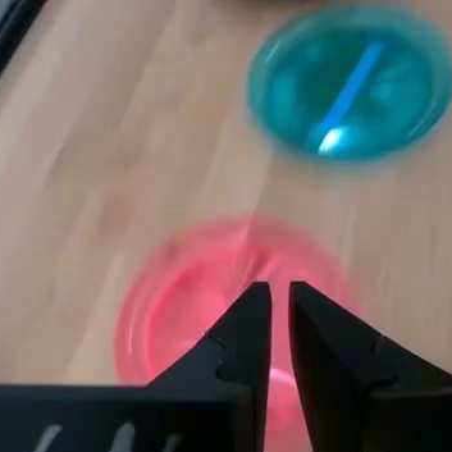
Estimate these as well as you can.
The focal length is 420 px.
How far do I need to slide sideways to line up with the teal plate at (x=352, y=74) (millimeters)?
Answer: 80 mm to the right
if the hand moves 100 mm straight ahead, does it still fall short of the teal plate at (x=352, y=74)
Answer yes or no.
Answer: yes
